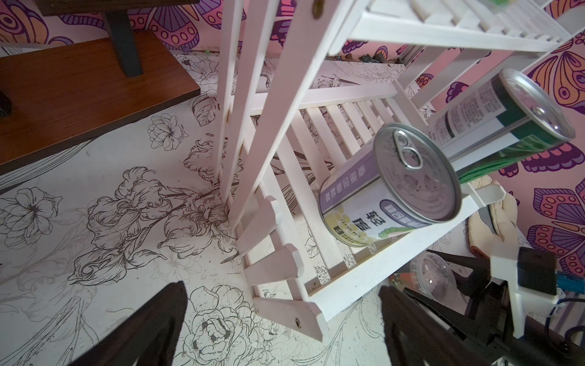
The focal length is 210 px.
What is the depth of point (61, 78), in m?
0.286
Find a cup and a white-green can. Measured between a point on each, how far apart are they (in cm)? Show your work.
Cup: at (432, 275), depth ≈ 30.1 cm
White-green can: at (389, 197), depth ≈ 13.2 cm
Difference in the image plane ≈ 19.4 cm
Depth difference = 30.1 − 13.2 = 16.9 cm
Distance = √(difference in the image plane² + depth difference²) = √(19.4² + 16.9²) = 25.7 cm
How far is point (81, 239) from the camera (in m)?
0.236
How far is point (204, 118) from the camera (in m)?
0.352
